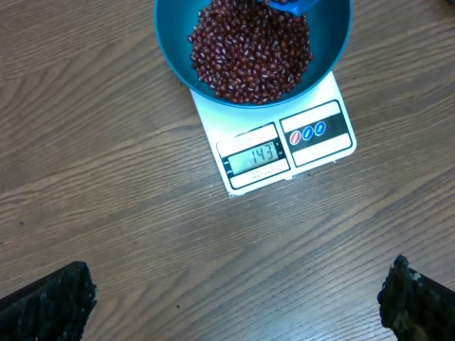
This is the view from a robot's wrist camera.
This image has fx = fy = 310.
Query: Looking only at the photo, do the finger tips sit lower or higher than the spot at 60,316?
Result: higher
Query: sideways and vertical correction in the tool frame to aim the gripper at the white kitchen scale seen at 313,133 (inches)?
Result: right 3.0 inches, down 1.5 inches
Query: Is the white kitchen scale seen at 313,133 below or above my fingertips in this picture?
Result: above
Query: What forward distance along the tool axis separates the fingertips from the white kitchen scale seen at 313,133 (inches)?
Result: roughly 9.9 inches
